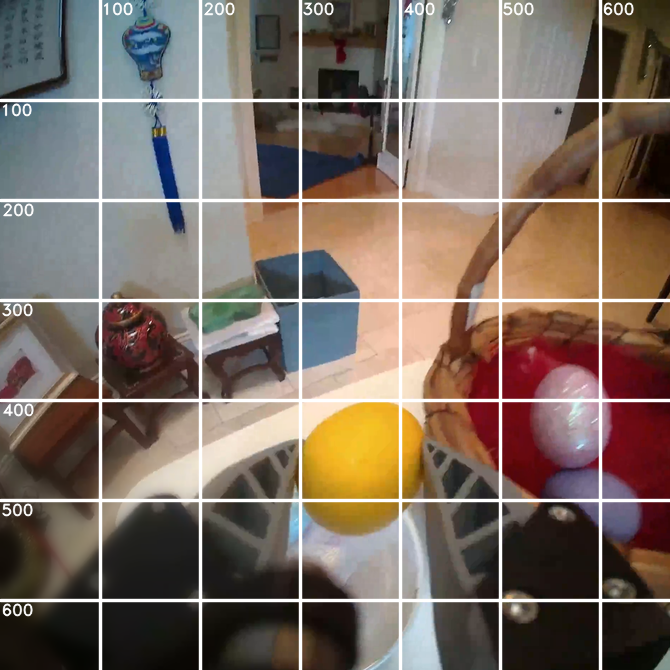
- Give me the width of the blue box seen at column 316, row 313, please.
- 32.0 cm
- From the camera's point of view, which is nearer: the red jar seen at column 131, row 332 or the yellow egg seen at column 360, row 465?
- the yellow egg
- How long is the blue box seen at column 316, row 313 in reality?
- 51.9 cm
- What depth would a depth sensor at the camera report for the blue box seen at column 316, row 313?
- 127.9 cm
